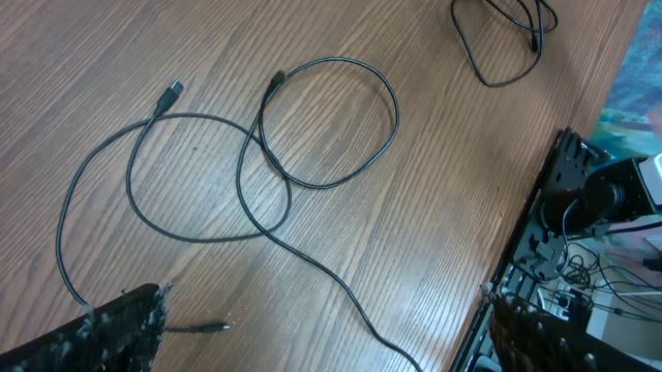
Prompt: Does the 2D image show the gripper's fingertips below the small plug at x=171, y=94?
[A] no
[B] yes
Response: B

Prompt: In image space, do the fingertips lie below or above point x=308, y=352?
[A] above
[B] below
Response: A

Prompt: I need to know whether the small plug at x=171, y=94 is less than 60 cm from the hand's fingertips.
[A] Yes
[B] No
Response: A

